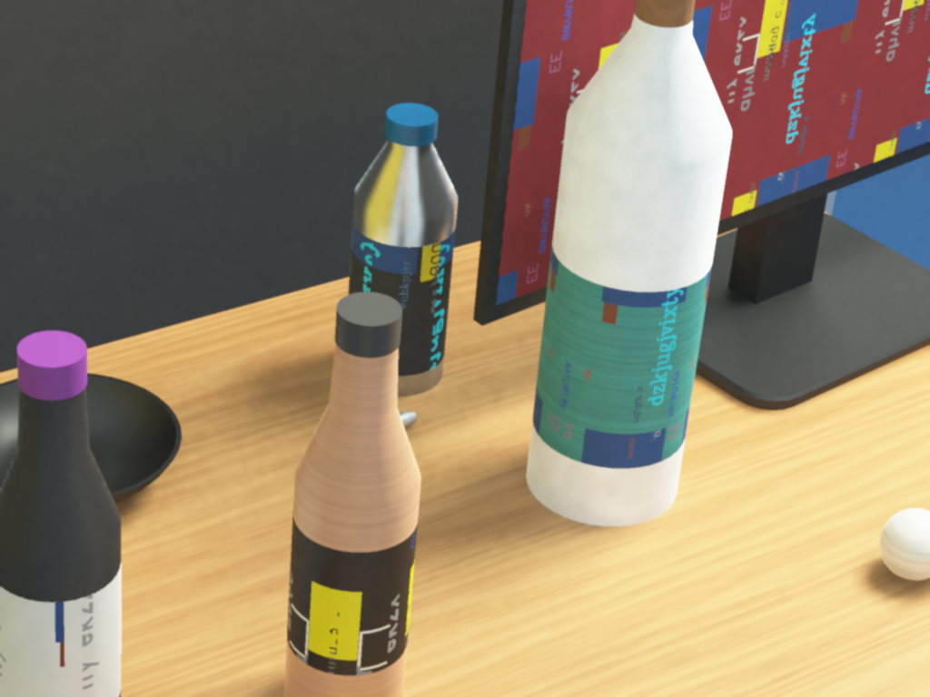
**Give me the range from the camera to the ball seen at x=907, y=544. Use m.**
1.31m

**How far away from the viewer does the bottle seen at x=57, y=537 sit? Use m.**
1.06m

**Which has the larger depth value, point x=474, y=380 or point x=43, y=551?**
point x=474, y=380

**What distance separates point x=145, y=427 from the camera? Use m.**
1.37m

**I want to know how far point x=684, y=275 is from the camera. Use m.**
1.27m

